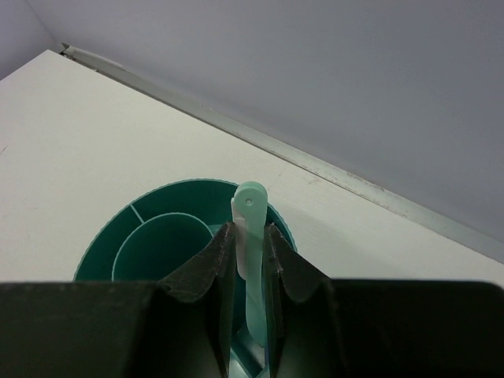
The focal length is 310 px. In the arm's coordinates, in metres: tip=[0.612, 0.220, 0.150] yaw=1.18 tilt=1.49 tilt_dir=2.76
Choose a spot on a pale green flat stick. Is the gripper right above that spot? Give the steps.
Pale green flat stick: at (250, 236)
Going straight down, the gripper lands at: (249, 231)
Offset right in the image ≈ -0.001 m
Offset up in the image ≈ -0.001 m
Image right, in the arm's axes = (cos(yaw), sin(yaw)) = (cos(1.18), sin(1.18)) = (0.381, 0.925)
Image up, in the arm's axes = (-sin(yaw), cos(yaw)) = (-0.925, 0.381)
Move = offset right × image right + offset up × image up = -0.001 × (0.381, 0.925) + (-0.001) × (-0.925, 0.381) = (0.001, -0.001) m
Goal = tip + move = (0.612, 0.220) + (0.001, -0.001) = (0.613, 0.219) m
Length of the move = √(0.001² + (-0.001)²) = 0.001 m
Lined up (within 0.02 m)? 0.001 < 0.02, so yes
